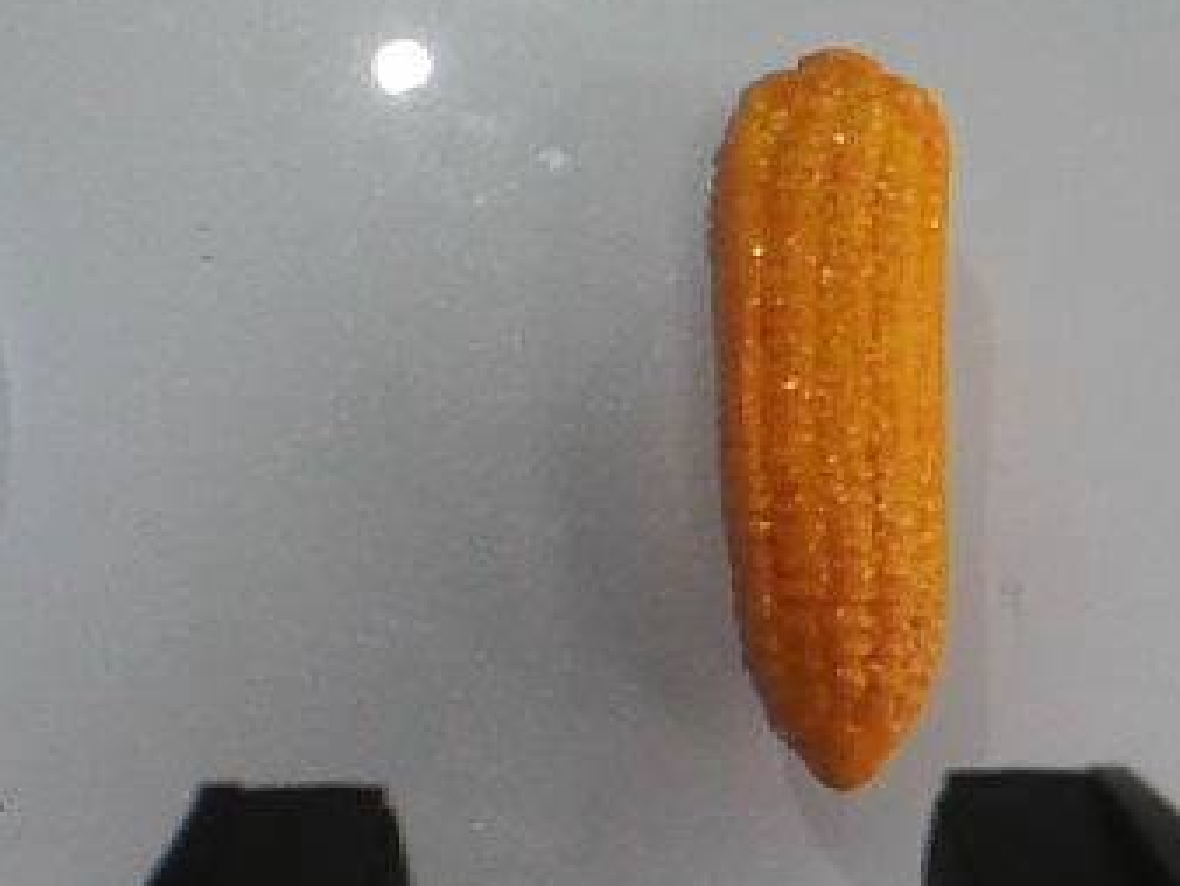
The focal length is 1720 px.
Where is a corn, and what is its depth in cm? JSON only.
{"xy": [835, 148], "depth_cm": 31.6}
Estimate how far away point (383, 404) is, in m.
0.354
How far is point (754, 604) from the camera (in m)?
0.302
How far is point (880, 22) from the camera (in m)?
0.372
